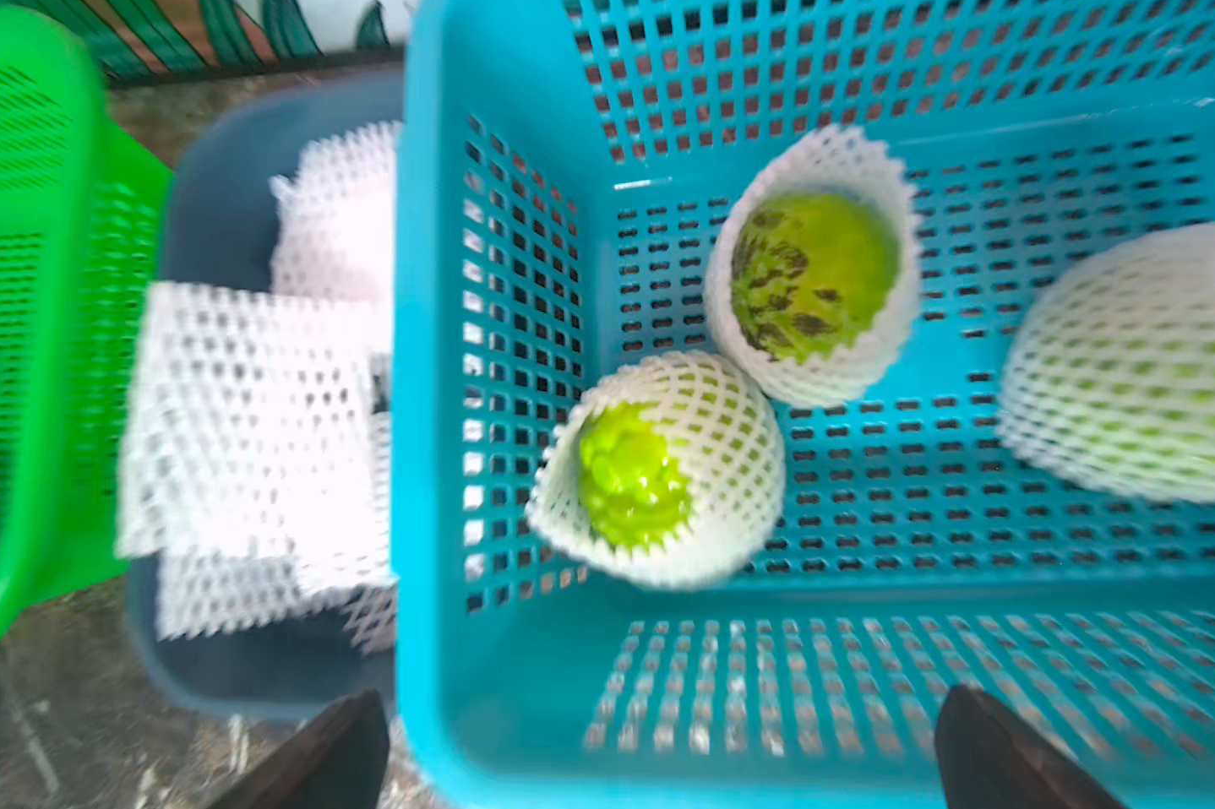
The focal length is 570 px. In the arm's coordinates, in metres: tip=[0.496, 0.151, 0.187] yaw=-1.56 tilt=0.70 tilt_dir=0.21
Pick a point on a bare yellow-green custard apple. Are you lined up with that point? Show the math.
Bare yellow-green custard apple: at (814, 253)
Where the gripper would land if lowered vertically: (710, 620)
Offset right in the image ~ 0.041 m
Offset up in the image ~ 0.119 m
Image right, in the arm's axes = (cos(yaw), sin(yaw)) = (cos(-1.56), sin(-1.56)) = (0.011, -1.000)
Image up, in the arm's axes = (-sin(yaw), cos(yaw)) = (1.000, 0.011)
Move = offset right * image right + offset up * image up = 0.041 * (0.011, -1.000) + 0.119 * (1.000, 0.011) = (0.119, -0.040) m
Goal = tip + move = (0.496, 0.151) + (0.119, -0.040) = (0.615, 0.111) m
Length of the move = sqrt(0.119**2 + (-0.040)**2) = 0.126 m
Lined up (within 0.02 m)? 0.126 >= 0.02, so no
